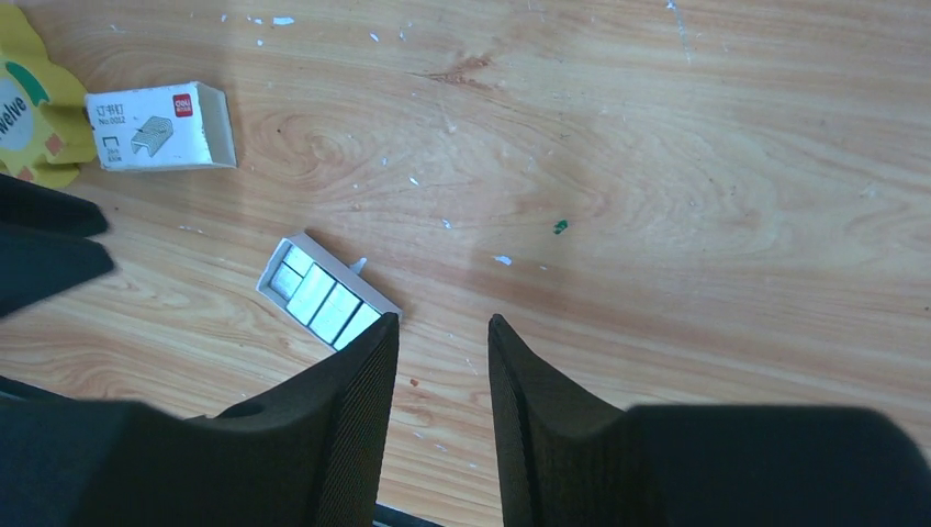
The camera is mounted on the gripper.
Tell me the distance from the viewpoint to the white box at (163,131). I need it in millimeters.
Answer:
187 millimeters
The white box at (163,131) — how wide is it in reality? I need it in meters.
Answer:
0.031 meters
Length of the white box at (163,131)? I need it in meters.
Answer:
0.058 meters
